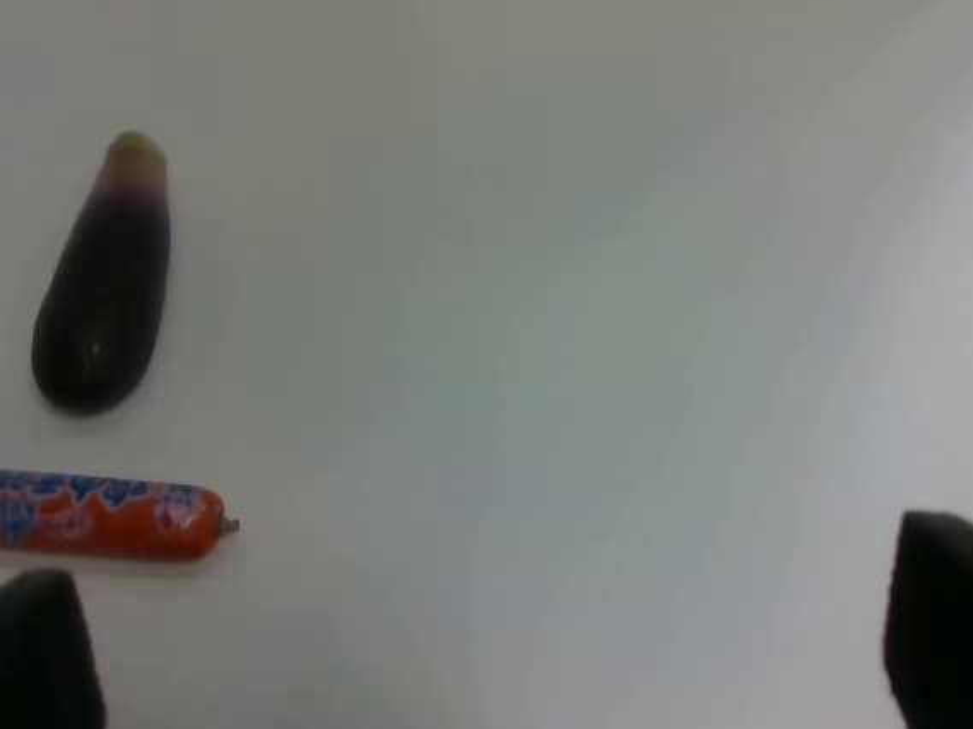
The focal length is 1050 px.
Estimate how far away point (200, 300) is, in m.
0.466
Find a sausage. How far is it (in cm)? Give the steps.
Position in the image: (52, 510)
Edge pixels: (115, 554), (121, 479)
Apparent size = sqrt((121 - 115)^2 + (554 - 479)^2) = 75 px
True size: about 2.7 cm
Distance from the camera = focal length * true size / apparent size = 1050 * 2.7 / 75 = 37.8 cm
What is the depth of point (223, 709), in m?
0.364
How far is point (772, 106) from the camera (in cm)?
53.3
